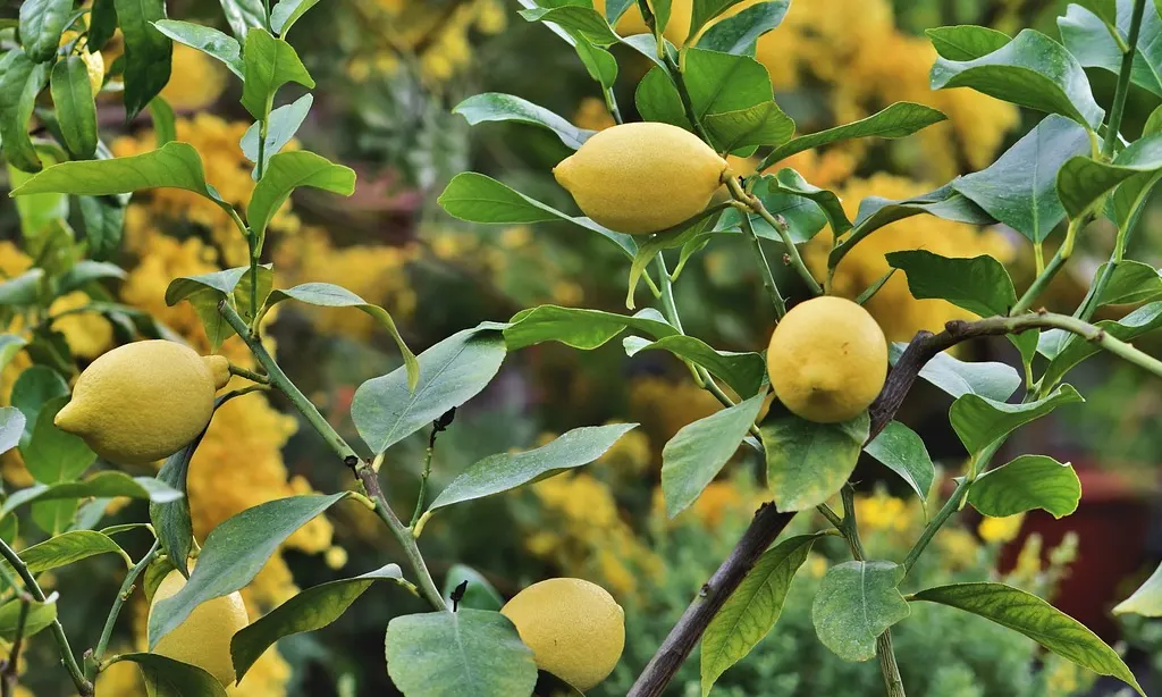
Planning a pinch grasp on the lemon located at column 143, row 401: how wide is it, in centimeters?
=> roughly 5.6 centimeters
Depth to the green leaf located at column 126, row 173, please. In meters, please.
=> roughly 0.834 meters
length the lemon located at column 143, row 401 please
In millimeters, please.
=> roughly 84 millimeters
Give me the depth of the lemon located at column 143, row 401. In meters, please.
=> roughly 0.824 meters
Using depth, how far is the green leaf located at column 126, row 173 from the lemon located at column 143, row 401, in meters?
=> roughly 0.110 meters
